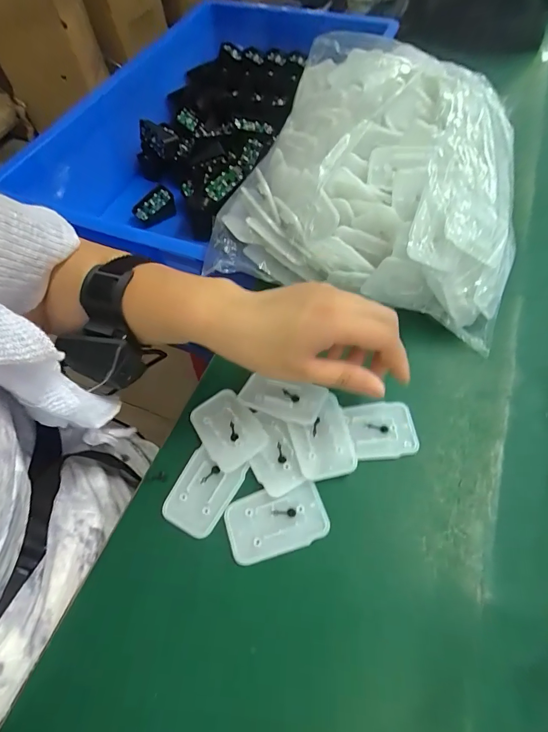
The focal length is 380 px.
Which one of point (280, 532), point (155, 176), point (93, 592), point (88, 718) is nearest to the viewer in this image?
point (280, 532)

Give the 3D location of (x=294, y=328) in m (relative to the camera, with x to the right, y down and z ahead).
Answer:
(0.012, -0.022, 0.228)

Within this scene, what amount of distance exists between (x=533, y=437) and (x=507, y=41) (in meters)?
0.755

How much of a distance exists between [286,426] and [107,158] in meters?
0.640

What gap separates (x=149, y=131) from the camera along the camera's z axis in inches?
24.04

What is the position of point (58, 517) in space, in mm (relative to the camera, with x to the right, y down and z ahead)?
(-154, 108, 270)

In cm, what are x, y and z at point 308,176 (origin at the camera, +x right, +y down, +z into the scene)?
(3.1, -16.9, 34.1)

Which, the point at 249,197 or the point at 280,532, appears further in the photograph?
the point at 249,197

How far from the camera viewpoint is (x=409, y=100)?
328 millimetres

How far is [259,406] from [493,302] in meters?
0.216

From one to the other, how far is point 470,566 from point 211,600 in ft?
0.860

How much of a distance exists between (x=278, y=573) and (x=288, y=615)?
1.51 inches

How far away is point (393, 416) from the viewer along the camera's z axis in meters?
0.299

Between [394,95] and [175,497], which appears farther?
[394,95]

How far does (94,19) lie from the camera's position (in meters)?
1.559

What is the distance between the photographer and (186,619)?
0.378 metres

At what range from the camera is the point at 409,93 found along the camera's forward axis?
32.7 cm

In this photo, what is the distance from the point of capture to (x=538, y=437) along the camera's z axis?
28.9cm

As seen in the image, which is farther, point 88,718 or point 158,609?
point 158,609

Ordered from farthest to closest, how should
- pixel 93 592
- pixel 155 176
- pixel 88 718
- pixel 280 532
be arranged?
1. pixel 155 176
2. pixel 93 592
3. pixel 88 718
4. pixel 280 532

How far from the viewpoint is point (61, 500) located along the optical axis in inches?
10.98

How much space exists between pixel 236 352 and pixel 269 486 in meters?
0.106

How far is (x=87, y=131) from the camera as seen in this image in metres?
0.649
